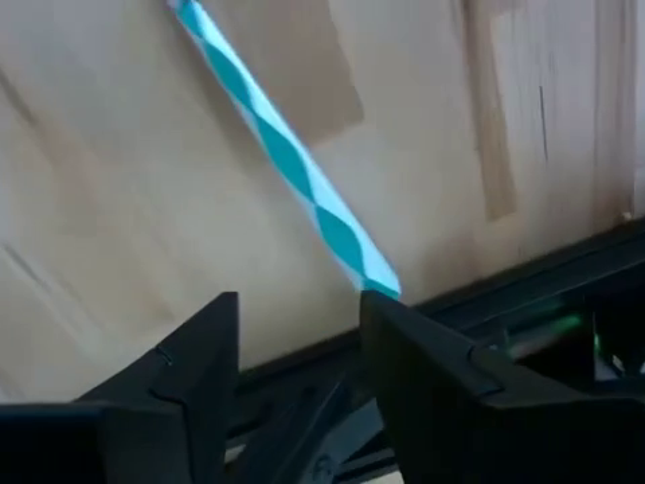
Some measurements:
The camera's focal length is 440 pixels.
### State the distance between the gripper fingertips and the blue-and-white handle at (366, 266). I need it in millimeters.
59

